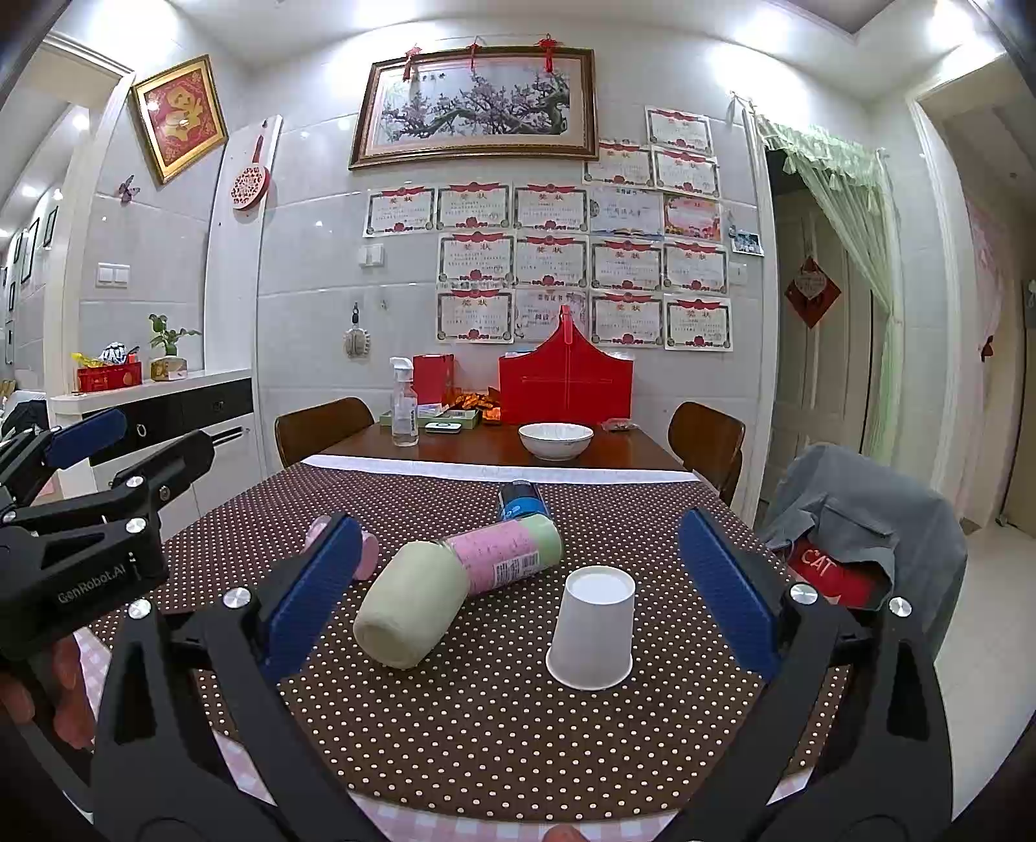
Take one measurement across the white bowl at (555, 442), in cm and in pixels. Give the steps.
Actual size ~ 14.8 cm
Edge pixels: (522, 442), (590, 442)
Size in pixels = 590 - 522 = 68 px
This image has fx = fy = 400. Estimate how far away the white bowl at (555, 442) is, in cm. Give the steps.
Depth = focal length * actual size / size in pixels = 400 * 14.8 / 68 = 87.1 cm
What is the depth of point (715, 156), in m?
1.260
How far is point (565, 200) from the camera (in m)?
1.326
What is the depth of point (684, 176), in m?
1.284
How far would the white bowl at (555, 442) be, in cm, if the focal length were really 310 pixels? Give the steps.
Depth = focal length * actual size / size in pixels = 310 * 14.8 / 68 = 67.5 cm
